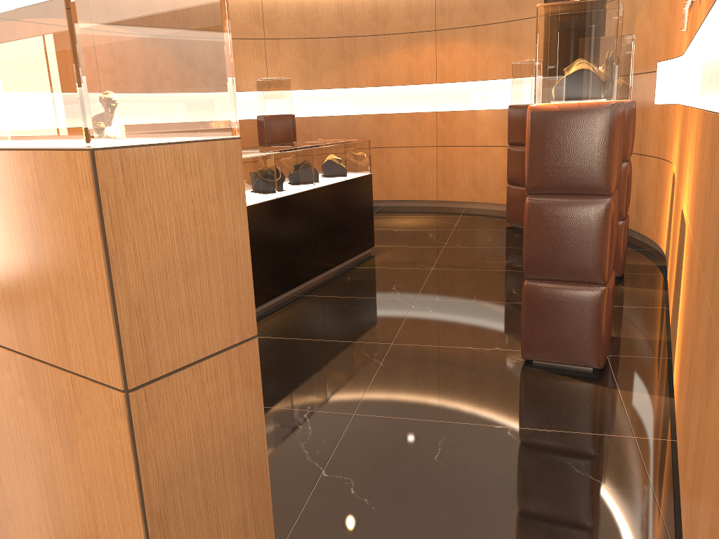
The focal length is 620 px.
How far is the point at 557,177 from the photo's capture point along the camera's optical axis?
11.0 feet

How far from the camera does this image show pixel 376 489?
8.34 feet

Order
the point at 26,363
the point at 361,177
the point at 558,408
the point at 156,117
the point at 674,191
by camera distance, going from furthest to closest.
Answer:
the point at 361,177
the point at 674,191
the point at 558,408
the point at 26,363
the point at 156,117

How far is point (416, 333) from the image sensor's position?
14.1ft

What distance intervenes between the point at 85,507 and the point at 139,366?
49 cm

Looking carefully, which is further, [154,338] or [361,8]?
[361,8]

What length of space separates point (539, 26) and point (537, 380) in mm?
1905

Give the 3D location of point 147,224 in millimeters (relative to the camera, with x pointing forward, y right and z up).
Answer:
(1334, -453, 97)

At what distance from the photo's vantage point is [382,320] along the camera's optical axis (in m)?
4.59

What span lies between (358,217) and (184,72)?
505 centimetres

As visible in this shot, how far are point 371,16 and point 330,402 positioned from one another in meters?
7.50

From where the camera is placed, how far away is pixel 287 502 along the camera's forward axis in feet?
8.14

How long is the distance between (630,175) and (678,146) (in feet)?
1.60

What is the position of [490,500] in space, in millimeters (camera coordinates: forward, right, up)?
(2444, 514, -905)

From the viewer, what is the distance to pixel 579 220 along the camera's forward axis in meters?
3.35

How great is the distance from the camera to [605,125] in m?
3.19

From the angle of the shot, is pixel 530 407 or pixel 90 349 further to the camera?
pixel 530 407

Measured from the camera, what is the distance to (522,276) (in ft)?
18.4

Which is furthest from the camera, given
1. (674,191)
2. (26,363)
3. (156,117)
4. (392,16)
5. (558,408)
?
(392,16)

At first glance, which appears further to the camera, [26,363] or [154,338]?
[26,363]

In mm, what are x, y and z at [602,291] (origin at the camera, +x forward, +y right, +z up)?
(3405, 1326, -121)

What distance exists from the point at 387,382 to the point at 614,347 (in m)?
1.49

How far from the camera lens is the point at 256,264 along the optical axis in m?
4.79
